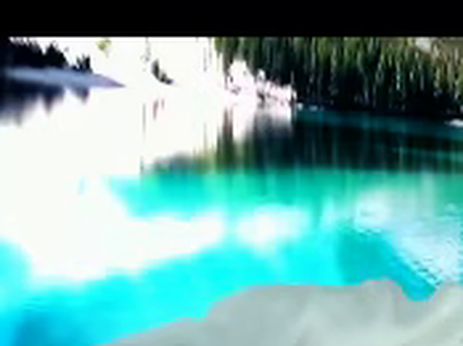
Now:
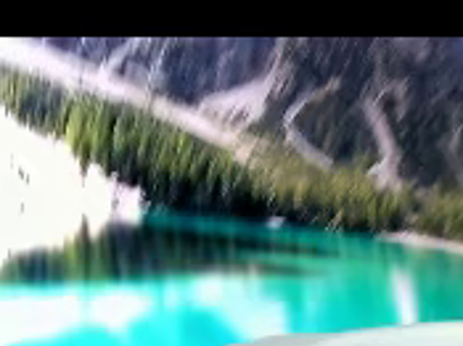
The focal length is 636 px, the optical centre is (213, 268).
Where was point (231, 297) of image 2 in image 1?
[404, 211]
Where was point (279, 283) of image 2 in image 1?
[462, 196]
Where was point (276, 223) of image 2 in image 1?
out of view
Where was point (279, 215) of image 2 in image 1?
out of view
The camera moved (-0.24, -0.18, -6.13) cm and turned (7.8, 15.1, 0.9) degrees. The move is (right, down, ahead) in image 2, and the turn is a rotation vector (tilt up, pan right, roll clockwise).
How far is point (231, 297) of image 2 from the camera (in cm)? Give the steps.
Same point in image 1: (404, 211)
Lens distortion: small
Without the rotation = (404, 211) rotated by (-7.8, -15.1, -0.9) degrees = (230, 297)
Disparity in x = 230 − 231 = -1 px, too small to triangulate
Depth ≈ 70.2 cm
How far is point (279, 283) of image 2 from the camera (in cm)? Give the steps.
Same point in image 1: (462, 196)
Lens distortion: small
Without the rotation = (462, 196) rotated by (-7.8, -15.1, -0.9) degrees = (281, 283)
Disparity in x = 281 − 279 = 2 px, too small to triangulate
Depth ≈ 73.9 cm
